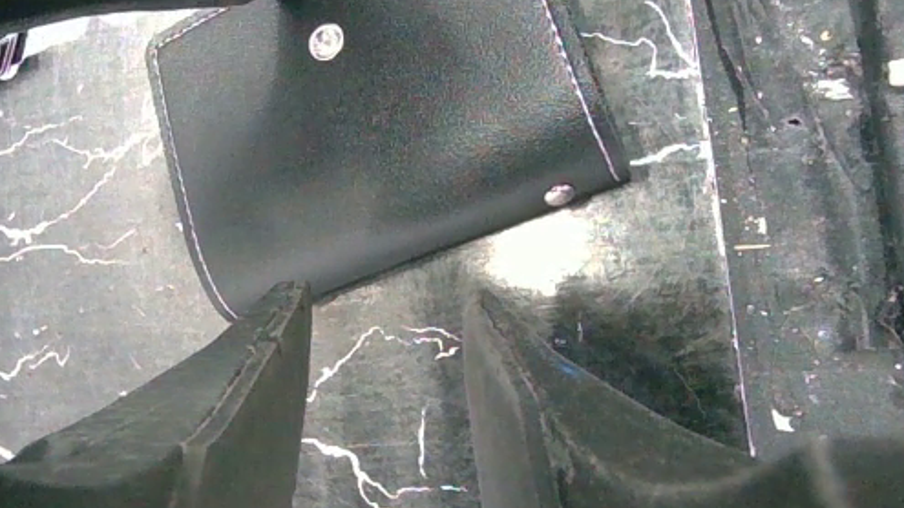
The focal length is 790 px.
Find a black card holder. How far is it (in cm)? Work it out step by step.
Location: (378, 101)
Edge pixels: (168, 162), (567, 13)
Apparent size = √((567 − 168)² + (162 − 13)²) = 426 px
Actual size ≈ 10.3 cm
Depth = focal length × actual size / apparent size = 790 × 10.3 / 426 = 19.1 cm
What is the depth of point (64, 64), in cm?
24.1
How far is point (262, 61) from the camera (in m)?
0.19
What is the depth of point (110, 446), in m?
0.07
